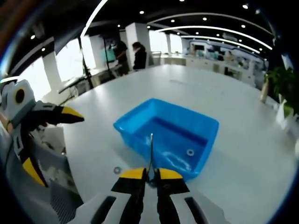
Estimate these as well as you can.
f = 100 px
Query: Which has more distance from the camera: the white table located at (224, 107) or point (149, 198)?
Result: white table located at (224, 107)
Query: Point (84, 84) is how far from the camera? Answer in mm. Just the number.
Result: 1720
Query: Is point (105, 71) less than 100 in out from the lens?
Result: Yep.
